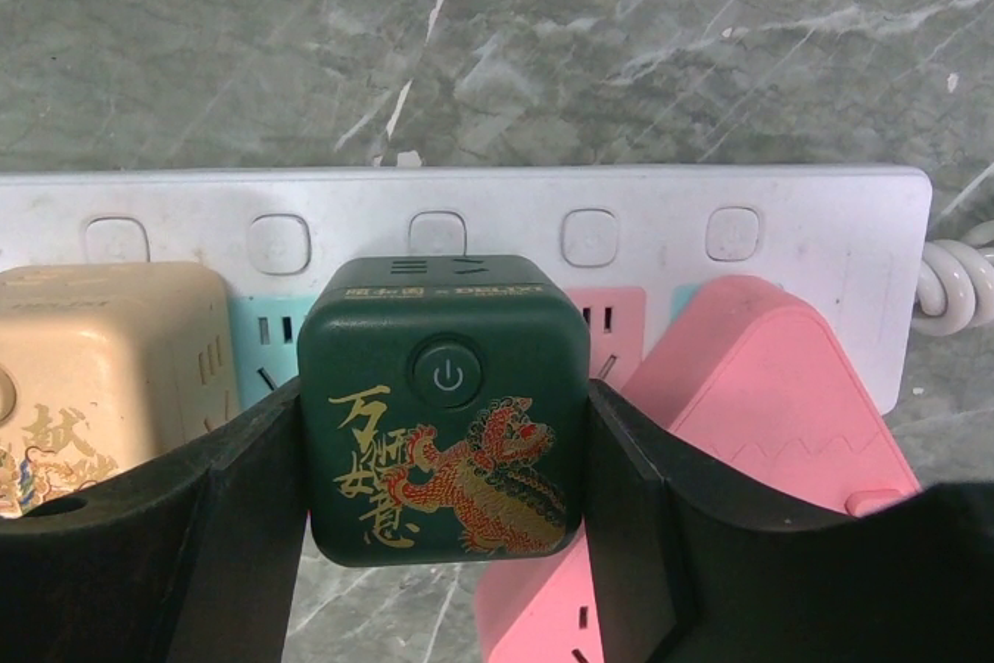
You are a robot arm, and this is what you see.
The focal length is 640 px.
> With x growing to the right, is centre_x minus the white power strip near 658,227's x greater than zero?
no
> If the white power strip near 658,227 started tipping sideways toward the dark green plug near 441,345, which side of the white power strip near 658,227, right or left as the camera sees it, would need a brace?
left
